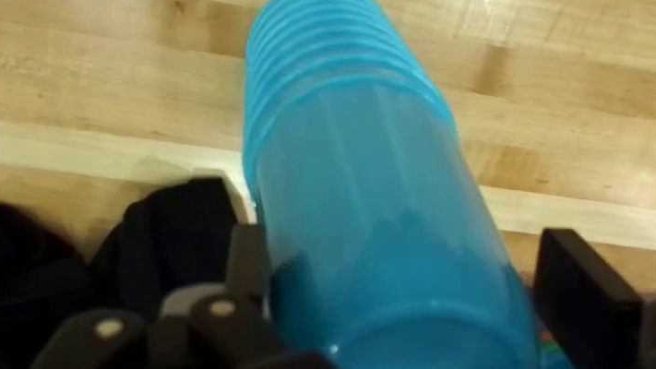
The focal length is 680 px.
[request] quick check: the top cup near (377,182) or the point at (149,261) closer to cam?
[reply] the top cup near (377,182)
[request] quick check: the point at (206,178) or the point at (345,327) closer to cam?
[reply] the point at (345,327)
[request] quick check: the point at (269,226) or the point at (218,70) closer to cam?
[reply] the point at (269,226)
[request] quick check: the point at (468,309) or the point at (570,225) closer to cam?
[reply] the point at (468,309)
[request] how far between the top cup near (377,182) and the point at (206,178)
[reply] 22.3 centimetres
